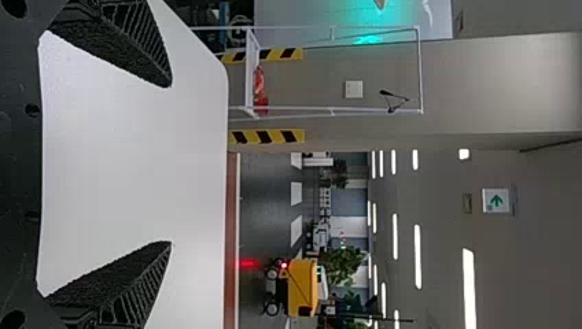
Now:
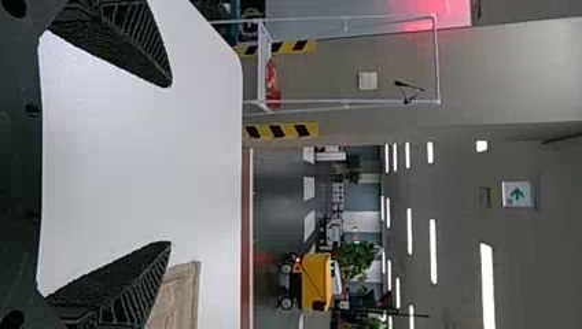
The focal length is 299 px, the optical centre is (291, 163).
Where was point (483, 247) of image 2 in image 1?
[466, 252]
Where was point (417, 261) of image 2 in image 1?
[403, 266]
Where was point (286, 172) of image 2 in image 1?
[273, 177]
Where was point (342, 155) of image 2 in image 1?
[329, 161]
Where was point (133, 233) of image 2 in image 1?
[119, 241]
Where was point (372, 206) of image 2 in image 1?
[359, 211]
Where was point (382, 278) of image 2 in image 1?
[368, 284]
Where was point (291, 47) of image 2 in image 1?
[279, 55]
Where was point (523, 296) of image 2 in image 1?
[502, 300]
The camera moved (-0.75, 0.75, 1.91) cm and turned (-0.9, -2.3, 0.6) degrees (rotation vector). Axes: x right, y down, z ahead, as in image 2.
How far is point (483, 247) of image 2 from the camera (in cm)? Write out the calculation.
Same point in image 1: (466, 252)
Lens distortion: small
With the camera's turn undone = (466, 252) rotated by (0.9, 2.3, -0.6) degrees = (483, 247)
Parallax in x = 483 − 483 = 0 px, too small to triangulate
Depth by eye ≈ 370.9 cm
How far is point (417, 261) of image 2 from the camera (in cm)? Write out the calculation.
Same point in image 1: (403, 266)
Lens distortion: small
With the camera's turn undone = (403, 266) rotated by (0.9, 2.3, -0.6) degrees = (417, 261)
Parallax in x = 417 − 417 = 0 px, too small to triangulate
Depth by eye ≈ 756.7 cm
